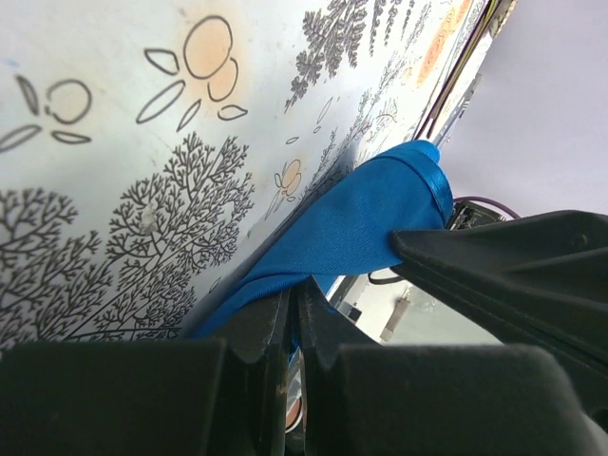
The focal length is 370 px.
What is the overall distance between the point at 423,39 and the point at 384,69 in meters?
0.05

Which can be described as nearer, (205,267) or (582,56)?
(205,267)

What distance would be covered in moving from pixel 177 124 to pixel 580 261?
0.429 ft

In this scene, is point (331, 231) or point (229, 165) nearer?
point (229, 165)

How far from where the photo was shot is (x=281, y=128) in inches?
3.76

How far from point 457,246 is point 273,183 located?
70 mm

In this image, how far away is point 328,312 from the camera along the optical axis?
9.6 cm

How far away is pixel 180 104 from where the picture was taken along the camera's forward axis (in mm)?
60

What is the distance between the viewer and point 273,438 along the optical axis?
7.1 centimetres

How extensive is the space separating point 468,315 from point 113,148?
115 mm

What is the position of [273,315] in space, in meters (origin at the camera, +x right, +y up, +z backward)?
(-0.006, -0.021, -0.094)

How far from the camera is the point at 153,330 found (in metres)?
0.09

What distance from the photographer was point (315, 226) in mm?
128

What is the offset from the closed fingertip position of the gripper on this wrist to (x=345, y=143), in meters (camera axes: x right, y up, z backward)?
(0.021, 0.054, -0.003)

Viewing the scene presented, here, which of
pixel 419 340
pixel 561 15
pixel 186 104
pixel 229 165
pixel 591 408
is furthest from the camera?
pixel 419 340

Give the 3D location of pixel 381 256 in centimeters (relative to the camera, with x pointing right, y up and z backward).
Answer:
(3.0, -0.9, -13.1)

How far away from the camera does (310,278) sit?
12.5 cm

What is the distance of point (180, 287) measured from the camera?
92mm

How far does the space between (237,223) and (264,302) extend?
0.02 metres

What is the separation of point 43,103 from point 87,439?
3.6 centimetres

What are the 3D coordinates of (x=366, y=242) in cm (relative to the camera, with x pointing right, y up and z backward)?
(2.4, -0.4, -13.0)

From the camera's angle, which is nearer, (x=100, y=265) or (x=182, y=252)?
(x=100, y=265)

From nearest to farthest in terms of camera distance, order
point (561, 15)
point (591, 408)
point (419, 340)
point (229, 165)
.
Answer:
point (229, 165), point (591, 408), point (561, 15), point (419, 340)

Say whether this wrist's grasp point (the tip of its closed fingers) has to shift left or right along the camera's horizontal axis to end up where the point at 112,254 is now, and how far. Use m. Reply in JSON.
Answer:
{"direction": "left", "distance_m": 0.030}

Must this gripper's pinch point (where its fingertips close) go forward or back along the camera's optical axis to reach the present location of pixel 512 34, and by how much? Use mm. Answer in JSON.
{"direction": "forward", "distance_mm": 400}

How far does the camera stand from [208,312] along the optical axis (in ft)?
0.38

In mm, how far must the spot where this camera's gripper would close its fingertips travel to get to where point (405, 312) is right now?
2574
